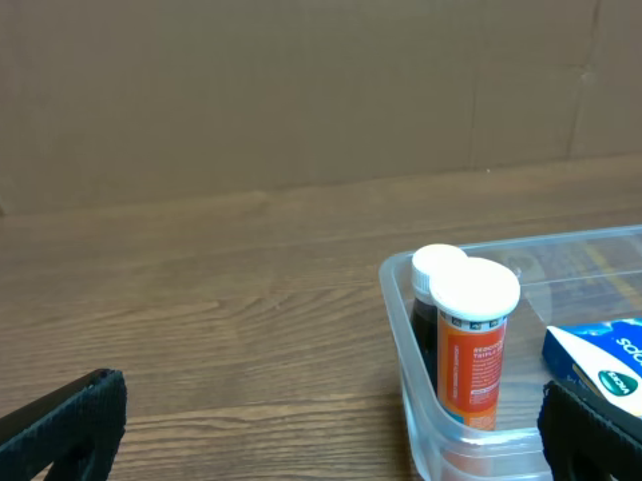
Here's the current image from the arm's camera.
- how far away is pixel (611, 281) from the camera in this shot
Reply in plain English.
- About 11.0in from the camera.
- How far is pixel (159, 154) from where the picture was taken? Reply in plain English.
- Maybe 23.3in.
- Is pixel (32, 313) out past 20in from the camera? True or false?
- False
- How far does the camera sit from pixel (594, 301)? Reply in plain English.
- Roughly 11.3in from the viewpoint.
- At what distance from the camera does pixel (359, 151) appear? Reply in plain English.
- About 23.6in.
